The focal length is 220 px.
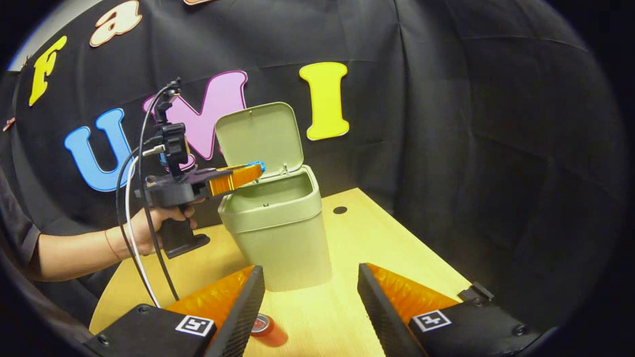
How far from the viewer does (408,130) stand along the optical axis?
0.77 m

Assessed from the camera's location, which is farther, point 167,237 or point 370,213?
point 370,213

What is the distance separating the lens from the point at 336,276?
1.607ft

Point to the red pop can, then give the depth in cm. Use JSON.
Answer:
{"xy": [267, 330], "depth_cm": 26.8}

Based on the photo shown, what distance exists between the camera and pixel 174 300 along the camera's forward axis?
16.63 inches

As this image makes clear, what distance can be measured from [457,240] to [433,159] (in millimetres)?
356

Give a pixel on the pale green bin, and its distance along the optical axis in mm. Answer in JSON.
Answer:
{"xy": [277, 231], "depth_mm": 389}

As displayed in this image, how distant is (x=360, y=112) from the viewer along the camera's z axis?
73.5 cm

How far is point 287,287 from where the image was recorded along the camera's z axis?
1.499 feet

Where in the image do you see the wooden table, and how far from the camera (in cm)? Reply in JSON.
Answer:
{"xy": [345, 319], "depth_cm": 36.0}

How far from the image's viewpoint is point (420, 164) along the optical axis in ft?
2.50

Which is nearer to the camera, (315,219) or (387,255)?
(315,219)

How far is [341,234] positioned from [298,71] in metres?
0.59

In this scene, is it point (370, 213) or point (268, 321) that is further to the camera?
point (370, 213)

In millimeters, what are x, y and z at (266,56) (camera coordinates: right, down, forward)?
(-150, -422, 562)

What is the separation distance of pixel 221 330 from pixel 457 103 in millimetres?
771

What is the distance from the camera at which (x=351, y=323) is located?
344 mm

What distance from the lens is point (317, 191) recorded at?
0.38m

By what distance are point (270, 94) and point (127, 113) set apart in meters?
0.51

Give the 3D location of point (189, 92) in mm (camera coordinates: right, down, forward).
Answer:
(-390, -301, 545)
